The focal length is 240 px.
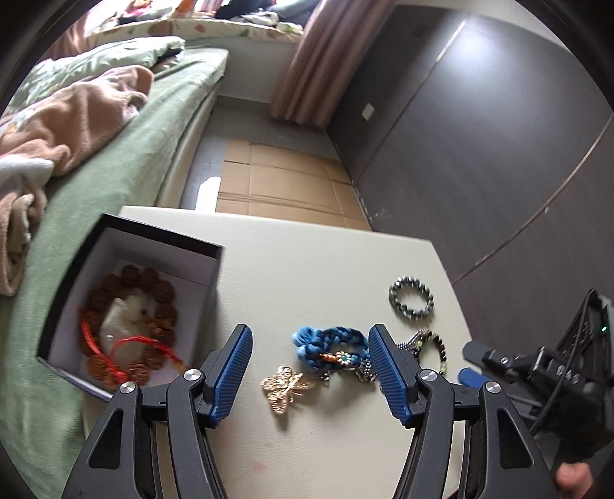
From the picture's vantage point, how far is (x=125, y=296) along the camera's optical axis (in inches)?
5.30

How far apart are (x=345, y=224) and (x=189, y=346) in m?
0.93

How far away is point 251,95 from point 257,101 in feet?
0.22

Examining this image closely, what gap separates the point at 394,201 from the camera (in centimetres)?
92.8

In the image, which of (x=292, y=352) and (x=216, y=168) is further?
(x=216, y=168)

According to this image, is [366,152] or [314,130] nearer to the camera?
[366,152]

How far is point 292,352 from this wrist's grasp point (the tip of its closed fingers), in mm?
69

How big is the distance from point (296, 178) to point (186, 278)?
1.01m

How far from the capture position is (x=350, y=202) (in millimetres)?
1129

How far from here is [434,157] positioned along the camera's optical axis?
2.349 ft

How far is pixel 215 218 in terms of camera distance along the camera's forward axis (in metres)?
0.23

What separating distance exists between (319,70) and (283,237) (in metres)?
1.40

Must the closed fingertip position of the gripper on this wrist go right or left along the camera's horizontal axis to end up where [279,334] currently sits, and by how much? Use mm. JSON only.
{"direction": "left", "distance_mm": 24}

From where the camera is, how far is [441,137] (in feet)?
2.21

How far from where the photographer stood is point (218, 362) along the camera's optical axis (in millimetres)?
79

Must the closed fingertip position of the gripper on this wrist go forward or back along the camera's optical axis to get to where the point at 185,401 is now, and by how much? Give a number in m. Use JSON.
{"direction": "back", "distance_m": 0.073}

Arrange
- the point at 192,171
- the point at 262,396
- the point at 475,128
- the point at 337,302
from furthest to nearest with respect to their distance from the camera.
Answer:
the point at 192,171, the point at 475,128, the point at 337,302, the point at 262,396

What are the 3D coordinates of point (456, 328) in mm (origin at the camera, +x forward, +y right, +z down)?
(275, 205, 85)

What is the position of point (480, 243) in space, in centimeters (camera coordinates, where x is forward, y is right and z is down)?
(56.5, 50.9, -7.0)

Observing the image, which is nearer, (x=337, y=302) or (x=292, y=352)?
(x=292, y=352)

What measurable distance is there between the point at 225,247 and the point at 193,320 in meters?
0.08

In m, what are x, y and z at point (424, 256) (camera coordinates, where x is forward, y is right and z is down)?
(0.329, 0.176, -0.015)

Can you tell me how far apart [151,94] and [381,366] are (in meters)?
0.64

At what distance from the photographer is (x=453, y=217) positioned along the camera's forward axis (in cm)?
65.9

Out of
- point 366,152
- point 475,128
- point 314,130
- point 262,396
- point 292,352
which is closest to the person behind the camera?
point 262,396

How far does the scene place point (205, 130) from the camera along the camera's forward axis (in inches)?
41.89

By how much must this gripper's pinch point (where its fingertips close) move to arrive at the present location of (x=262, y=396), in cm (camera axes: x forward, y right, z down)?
(2.8, -3.5, 6.4)
